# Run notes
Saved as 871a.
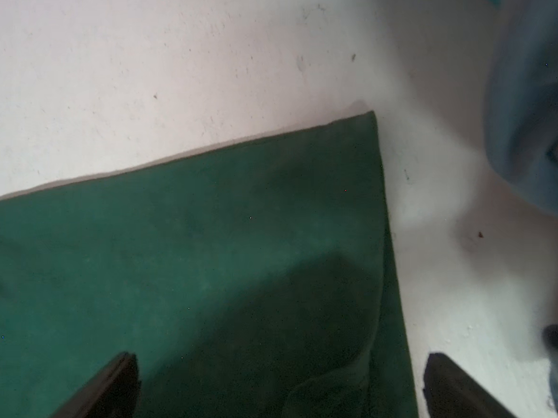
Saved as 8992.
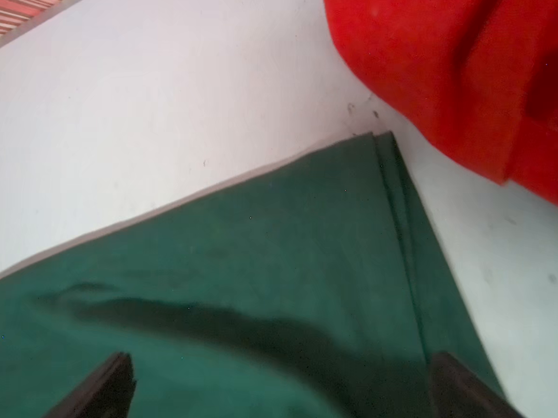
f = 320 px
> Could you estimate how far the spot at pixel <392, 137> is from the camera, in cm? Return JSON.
{"result_cm": 17.9}
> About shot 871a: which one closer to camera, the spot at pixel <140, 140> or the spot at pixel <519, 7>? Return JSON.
{"result": "spot at pixel <519, 7>"}
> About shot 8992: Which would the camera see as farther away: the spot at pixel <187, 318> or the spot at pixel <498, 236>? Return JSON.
{"result": "spot at pixel <187, 318>"}
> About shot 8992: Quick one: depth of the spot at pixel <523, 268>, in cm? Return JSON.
{"result_cm": 15.5}
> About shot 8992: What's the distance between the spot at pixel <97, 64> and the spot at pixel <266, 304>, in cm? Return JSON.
{"result_cm": 23.4}
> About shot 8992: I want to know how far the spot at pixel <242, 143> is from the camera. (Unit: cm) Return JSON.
{"result_cm": 21.2}
